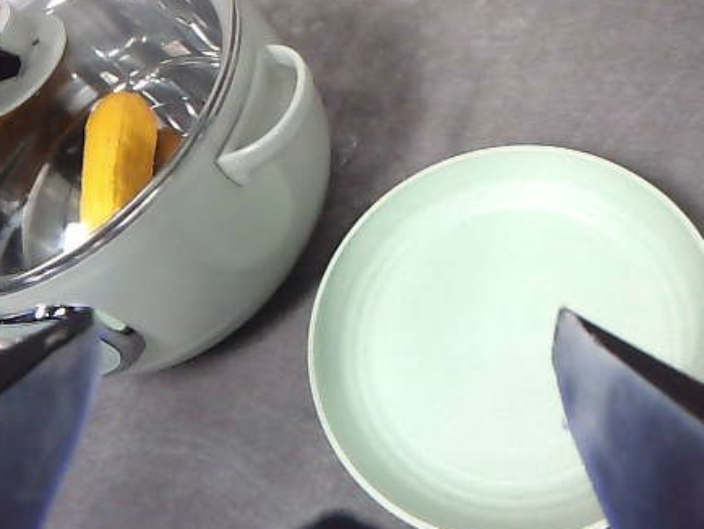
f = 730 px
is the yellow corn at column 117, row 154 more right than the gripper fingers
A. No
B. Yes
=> A
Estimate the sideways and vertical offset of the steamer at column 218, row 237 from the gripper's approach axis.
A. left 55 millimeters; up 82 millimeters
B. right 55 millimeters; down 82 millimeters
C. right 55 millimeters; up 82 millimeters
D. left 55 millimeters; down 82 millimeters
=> D
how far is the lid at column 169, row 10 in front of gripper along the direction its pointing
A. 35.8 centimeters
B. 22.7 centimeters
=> A
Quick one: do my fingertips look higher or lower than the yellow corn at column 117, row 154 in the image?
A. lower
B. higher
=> A
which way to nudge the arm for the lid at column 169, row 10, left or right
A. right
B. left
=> B
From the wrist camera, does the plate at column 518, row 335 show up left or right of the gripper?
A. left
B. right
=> B
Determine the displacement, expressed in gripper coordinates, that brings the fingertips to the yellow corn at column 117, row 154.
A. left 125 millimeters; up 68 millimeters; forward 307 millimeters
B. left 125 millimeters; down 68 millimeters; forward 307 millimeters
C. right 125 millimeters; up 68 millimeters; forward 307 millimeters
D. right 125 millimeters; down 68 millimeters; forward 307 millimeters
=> B
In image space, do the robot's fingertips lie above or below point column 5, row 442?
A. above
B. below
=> A
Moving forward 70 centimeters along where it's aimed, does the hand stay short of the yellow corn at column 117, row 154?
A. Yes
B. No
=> B
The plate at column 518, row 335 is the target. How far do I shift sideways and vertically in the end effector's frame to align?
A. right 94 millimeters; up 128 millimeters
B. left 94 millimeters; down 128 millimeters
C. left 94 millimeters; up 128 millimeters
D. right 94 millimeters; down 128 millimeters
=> D
